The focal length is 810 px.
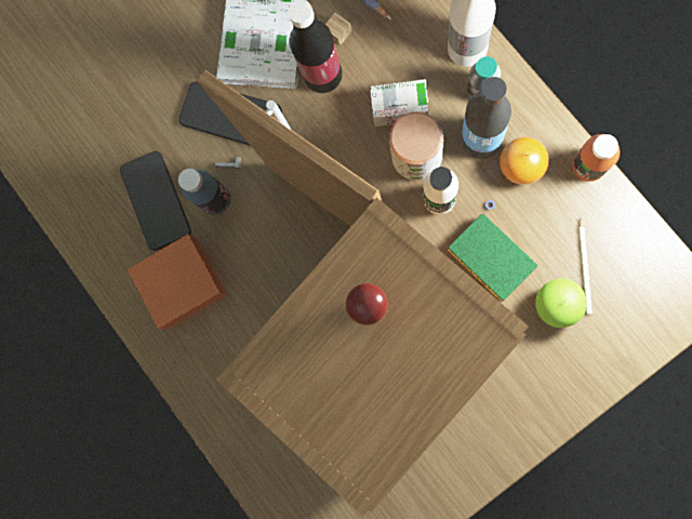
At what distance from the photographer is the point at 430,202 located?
3.725 ft

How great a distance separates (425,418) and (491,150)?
1.710ft

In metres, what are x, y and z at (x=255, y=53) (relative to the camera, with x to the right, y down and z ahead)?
(-0.137, -0.314, 1.239)

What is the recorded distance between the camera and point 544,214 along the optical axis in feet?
3.904

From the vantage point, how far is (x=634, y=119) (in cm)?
202.4

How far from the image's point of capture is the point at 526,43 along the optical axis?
207.3 centimetres

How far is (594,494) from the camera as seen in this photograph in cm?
192.7

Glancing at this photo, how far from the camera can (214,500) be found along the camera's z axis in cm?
201.2

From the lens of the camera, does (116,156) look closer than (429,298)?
No

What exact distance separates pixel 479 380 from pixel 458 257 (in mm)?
414

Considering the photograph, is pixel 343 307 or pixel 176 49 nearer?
pixel 343 307

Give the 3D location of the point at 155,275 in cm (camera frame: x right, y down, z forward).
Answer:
(-27.9, 2.3, 119.1)

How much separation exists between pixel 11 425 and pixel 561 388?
1508 millimetres

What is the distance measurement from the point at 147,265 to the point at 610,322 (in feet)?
2.213

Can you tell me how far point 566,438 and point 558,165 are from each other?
1.290 ft

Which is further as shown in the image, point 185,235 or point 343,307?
point 185,235

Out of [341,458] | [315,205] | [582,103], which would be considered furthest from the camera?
[582,103]

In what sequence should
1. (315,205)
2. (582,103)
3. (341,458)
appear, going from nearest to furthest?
1. (341,458)
2. (315,205)
3. (582,103)

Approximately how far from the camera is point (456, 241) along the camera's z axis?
1.169 meters

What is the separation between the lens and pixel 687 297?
1156 millimetres

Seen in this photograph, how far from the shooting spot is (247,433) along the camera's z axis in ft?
3.918

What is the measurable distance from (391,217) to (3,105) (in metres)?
0.798

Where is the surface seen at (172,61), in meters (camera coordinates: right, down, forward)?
(-0.272, -0.311, 1.275)
